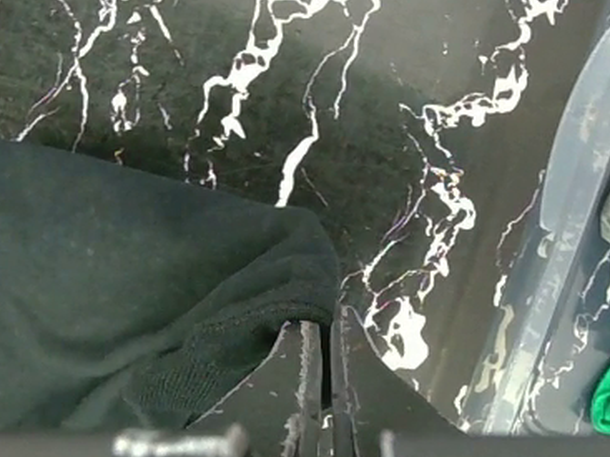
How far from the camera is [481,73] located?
0.353m

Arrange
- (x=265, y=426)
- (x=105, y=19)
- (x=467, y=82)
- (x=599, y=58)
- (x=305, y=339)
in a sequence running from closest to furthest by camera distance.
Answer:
(x=265, y=426) < (x=305, y=339) < (x=599, y=58) < (x=105, y=19) < (x=467, y=82)

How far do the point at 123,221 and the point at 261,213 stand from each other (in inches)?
2.24

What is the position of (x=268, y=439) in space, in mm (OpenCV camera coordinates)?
(-4, 25, 78)

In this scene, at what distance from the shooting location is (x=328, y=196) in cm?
34.6

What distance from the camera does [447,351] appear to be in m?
0.360

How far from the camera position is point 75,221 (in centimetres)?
27.3

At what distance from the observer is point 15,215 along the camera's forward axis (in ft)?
0.905

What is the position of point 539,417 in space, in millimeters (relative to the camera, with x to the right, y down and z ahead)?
(136, 110, 369)

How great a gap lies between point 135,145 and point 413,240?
0.503 ft

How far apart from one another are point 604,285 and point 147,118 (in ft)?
0.886

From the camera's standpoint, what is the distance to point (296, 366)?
106mm

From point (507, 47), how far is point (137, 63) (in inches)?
7.78

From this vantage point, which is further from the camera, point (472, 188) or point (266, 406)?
point (472, 188)

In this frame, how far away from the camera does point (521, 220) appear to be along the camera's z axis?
1.187 feet

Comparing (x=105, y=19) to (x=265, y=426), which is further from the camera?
(x=105, y=19)

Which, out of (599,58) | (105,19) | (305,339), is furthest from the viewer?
(105,19)

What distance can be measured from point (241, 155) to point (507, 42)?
159 millimetres

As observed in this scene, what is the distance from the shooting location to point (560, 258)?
0.897 ft

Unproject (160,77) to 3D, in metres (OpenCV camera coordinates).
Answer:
(-0.072, -0.076, 0.331)

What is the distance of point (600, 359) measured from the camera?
0.372 metres

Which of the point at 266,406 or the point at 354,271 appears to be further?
the point at 354,271

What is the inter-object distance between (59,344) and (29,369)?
1.8 centimetres
